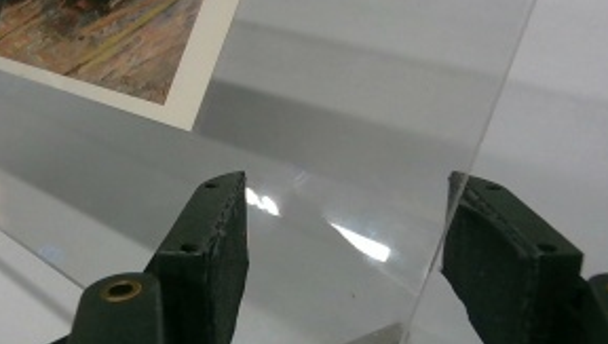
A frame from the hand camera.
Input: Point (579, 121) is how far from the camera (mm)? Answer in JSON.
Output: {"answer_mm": 204}
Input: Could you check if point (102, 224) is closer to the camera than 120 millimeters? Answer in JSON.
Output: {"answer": false}
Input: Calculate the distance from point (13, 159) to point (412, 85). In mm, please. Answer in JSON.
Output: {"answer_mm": 217}
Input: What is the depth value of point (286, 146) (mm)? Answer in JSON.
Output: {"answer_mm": 218}
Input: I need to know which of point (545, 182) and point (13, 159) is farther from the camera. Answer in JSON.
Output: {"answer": "point (13, 159)"}
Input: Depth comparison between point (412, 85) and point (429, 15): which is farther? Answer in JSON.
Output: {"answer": "point (429, 15)"}
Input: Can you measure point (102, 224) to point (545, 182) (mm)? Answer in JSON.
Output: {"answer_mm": 192}
